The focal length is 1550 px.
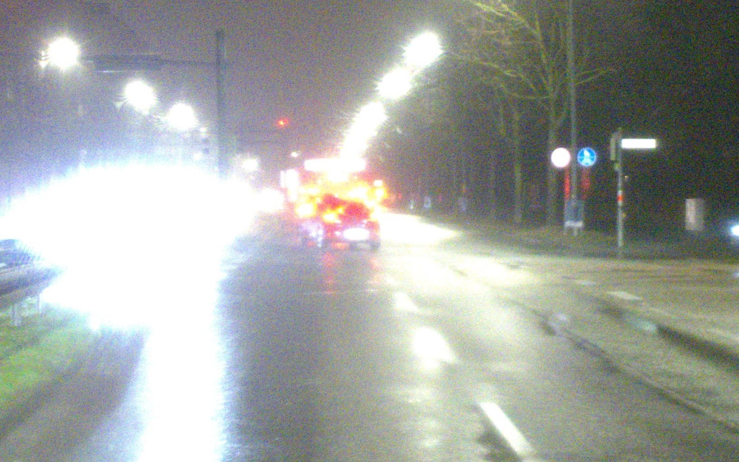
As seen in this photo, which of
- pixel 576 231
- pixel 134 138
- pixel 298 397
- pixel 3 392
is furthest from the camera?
pixel 576 231

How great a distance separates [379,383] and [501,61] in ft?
149

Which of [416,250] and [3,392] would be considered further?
[416,250]

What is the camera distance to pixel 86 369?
12749 mm

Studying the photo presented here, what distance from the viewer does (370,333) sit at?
17348 millimetres

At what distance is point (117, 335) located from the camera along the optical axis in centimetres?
1544

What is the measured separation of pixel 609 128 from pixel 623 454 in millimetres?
43948

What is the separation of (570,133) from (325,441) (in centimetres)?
4384

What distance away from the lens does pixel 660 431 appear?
34.5 ft

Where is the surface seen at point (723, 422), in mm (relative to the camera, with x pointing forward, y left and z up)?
(10770, -2452, -1314)

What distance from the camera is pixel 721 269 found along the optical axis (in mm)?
30547

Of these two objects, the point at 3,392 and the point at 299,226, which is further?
the point at 299,226

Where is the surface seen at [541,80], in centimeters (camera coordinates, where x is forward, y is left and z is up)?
(5298, -588, 511)

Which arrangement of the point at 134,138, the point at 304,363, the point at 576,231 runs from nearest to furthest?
the point at 304,363 < the point at 134,138 < the point at 576,231

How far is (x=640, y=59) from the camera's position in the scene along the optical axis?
55.1 m

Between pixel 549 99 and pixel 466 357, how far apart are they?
43.5m

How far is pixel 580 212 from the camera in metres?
52.9

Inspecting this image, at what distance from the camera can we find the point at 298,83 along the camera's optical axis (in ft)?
138

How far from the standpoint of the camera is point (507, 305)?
21.4 meters

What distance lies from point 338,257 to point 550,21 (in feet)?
63.7

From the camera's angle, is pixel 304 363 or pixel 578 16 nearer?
pixel 304 363

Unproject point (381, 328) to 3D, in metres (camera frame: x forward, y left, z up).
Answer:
(17.80, -0.13, -1.11)

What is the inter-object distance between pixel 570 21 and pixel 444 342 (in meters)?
44.3
